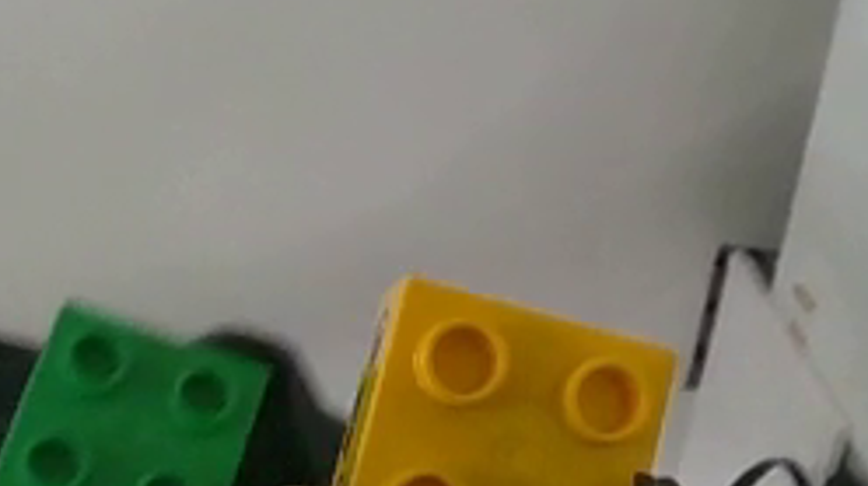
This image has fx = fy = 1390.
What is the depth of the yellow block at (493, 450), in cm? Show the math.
Actual size ≈ 2.9 cm
Edge pixels: (353, 416), (632, 484)
Size in the image = √((632 − 353)² + (484 − 416)²) = 287 px
Distance = focal length × actual size ÷ size in the image = 1390 × 2.9 ÷ 287 = 14.0 cm
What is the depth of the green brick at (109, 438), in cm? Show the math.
Actual size ≈ 3.1 cm
Edge pixels: (19, 408), (231, 479)
Size in the image = √((231 − 19)² + (479 − 408)²) = 224 px
Distance = focal length × actual size ÷ size in the image = 1390 × 3.1 ÷ 224 = 19.2 cm
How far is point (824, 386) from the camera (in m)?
0.632
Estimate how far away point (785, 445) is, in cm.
66.2
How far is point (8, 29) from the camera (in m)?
0.672
